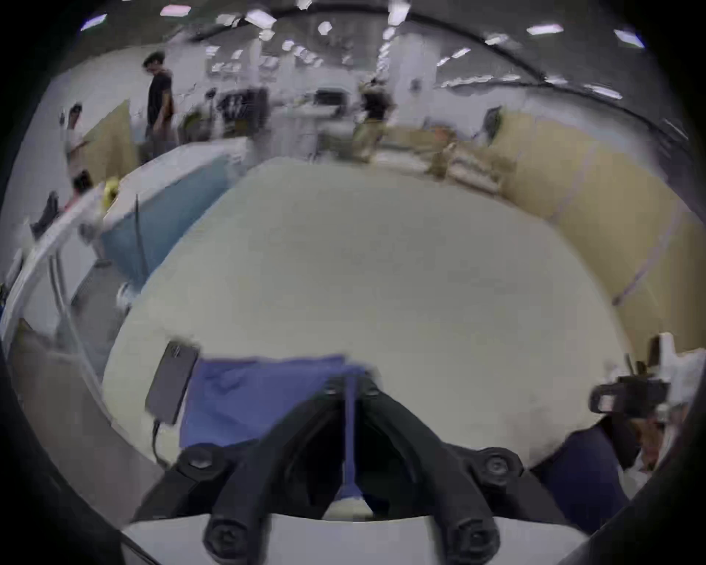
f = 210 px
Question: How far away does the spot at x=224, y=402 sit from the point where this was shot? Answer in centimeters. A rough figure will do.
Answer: 19 centimeters

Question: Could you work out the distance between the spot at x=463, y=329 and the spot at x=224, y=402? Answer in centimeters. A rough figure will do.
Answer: 44 centimeters

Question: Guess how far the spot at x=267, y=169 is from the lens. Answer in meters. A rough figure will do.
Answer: 0.76 meters

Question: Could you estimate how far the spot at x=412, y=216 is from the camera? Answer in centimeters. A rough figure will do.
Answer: 64 centimeters

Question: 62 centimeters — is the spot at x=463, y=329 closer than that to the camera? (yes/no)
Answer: Yes

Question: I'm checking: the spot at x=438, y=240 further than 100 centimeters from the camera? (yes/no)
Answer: No

